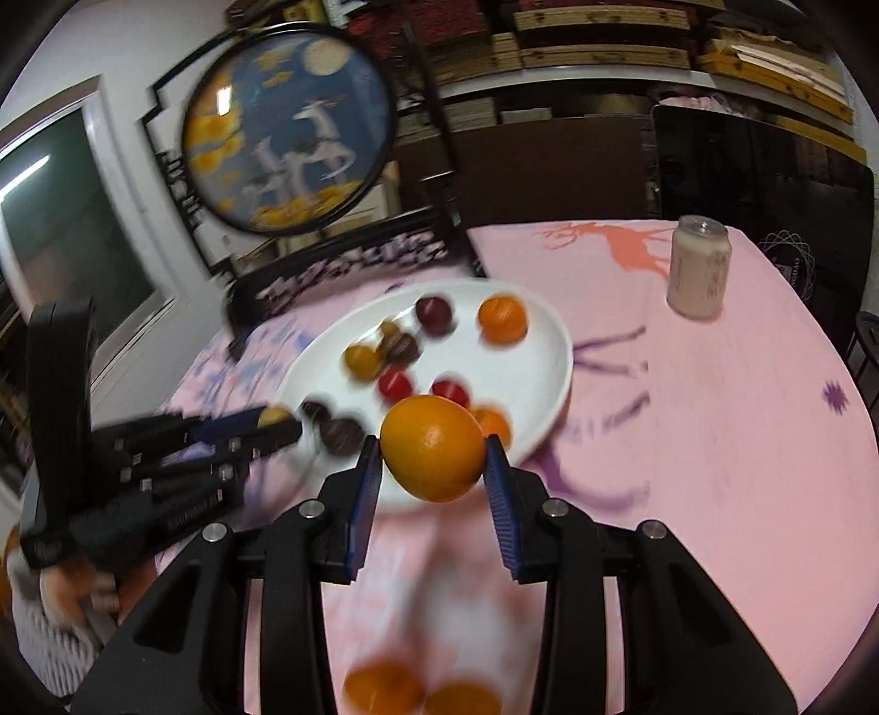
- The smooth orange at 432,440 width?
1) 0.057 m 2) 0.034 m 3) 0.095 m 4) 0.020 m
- 2
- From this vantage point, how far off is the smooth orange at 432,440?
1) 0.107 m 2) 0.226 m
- 1
